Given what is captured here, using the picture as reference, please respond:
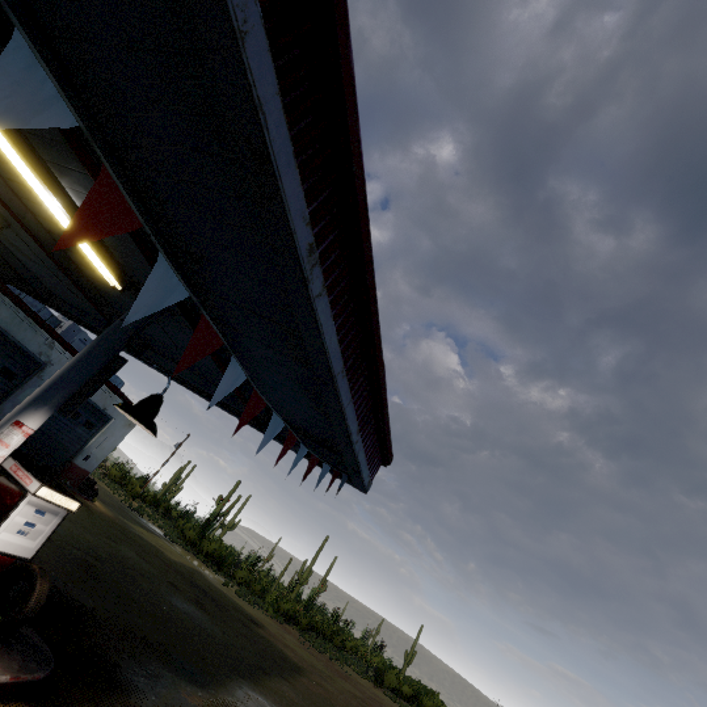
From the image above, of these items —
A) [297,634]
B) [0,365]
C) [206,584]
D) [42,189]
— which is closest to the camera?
[42,189]

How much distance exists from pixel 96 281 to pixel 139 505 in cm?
4169

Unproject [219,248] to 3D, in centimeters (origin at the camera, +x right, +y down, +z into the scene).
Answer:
(-132, -104, 408)

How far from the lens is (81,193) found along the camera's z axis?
193 inches

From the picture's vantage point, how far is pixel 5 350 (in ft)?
49.4

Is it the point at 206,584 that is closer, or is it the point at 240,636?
the point at 240,636

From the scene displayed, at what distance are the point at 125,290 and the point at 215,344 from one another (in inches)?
178

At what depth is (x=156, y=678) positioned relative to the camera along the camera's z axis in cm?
731

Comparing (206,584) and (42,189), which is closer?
(42,189)

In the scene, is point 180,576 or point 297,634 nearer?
point 180,576

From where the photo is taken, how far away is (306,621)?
3656 centimetres

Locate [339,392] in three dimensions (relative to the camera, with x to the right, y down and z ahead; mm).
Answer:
(-162, 404, 4471)

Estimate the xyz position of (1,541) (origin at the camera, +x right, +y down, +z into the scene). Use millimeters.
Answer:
(-3522, 1861, 4321)

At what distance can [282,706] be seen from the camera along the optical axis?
10771mm

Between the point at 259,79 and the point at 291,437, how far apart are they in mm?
3286

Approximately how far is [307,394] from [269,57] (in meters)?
4.39

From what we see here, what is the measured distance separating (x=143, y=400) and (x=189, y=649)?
8750mm

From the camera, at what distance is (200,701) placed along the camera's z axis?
7.65 meters

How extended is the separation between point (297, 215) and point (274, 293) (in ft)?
5.06

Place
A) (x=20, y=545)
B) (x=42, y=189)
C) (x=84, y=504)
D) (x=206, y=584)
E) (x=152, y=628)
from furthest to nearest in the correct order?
(x=206, y=584), (x=84, y=504), (x=152, y=628), (x=42, y=189), (x=20, y=545)

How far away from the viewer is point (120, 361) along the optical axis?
474cm

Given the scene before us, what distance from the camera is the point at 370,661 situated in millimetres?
51181

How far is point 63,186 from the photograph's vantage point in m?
5.05
